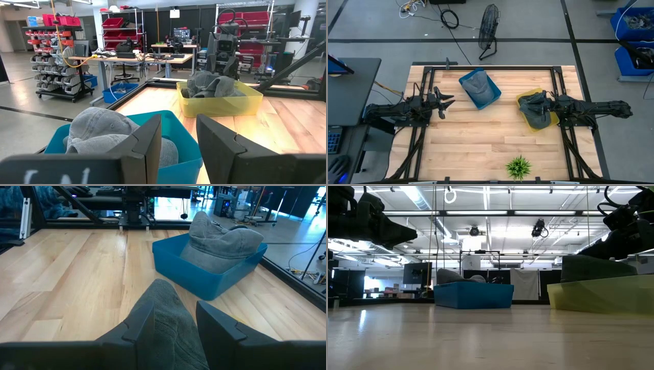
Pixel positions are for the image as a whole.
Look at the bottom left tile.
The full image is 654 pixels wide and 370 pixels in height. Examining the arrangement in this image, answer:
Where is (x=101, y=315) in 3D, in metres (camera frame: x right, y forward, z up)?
(-0.105, 0.281, -0.064)

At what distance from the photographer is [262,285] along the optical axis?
15.40 inches

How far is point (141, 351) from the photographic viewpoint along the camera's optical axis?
0.204 feet

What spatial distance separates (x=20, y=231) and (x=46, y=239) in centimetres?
14.0

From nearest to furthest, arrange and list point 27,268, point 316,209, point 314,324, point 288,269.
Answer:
1. point 314,324
2. point 27,268
3. point 288,269
4. point 316,209

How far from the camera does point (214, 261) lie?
0.368 m

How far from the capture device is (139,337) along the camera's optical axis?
61mm

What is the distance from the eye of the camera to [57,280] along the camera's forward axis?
14.18 inches

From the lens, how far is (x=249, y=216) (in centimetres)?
460.5

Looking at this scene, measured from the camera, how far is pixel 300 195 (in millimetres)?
4323

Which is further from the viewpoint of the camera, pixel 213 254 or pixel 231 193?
pixel 231 193

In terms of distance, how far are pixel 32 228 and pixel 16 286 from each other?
0.403 metres

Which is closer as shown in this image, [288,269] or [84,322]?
[84,322]

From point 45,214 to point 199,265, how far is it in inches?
26.49

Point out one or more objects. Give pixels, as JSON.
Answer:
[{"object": "dark hat", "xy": [171, 317]}]

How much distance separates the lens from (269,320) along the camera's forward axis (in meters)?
0.296

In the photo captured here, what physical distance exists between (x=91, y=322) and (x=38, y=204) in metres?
0.591

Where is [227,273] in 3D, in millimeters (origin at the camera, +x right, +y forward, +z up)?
(117, 303, 9)
